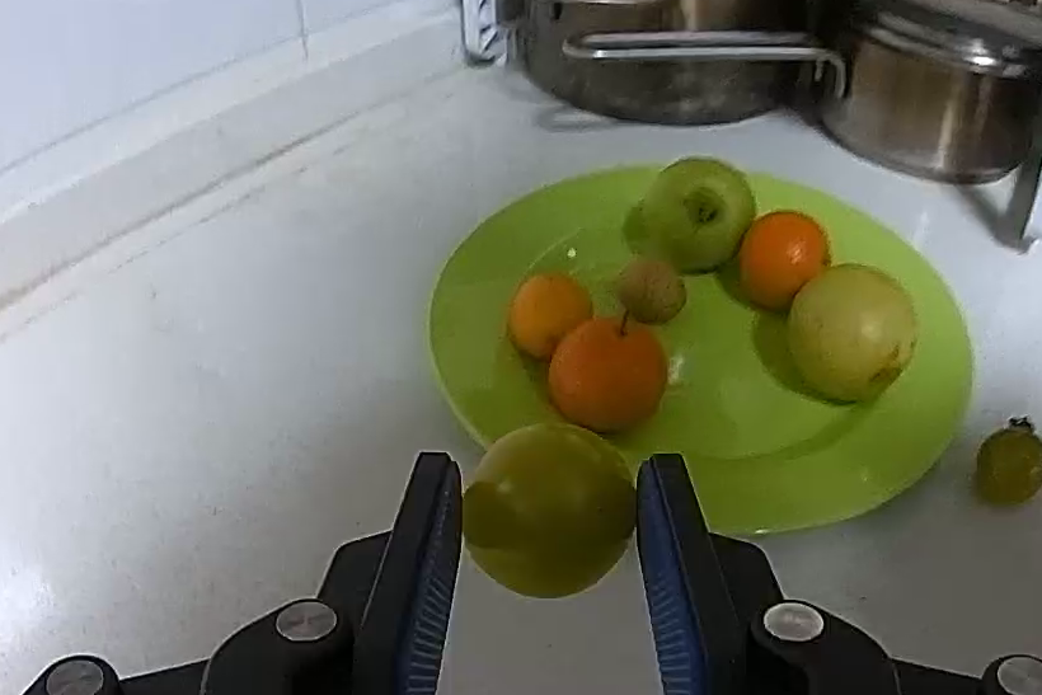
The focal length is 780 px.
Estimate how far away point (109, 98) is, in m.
0.368
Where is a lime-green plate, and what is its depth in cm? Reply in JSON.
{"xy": [771, 455], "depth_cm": 26.0}
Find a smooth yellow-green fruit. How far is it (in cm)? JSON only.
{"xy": [545, 494], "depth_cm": 11.8}
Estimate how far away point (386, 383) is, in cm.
30.1
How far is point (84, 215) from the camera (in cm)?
36.4
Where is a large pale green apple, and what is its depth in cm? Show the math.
Pixel: (700, 202)
Endpoints: (655, 179), (739, 243)
Span in pixels = √((739 - 655)² + (243 - 179)²) = 106 px
Physical span ≈ 4.5 cm
Distance from the camera = focal length × physical span / span in pixels = 780 × 4.5 / 106 = 33.1 cm
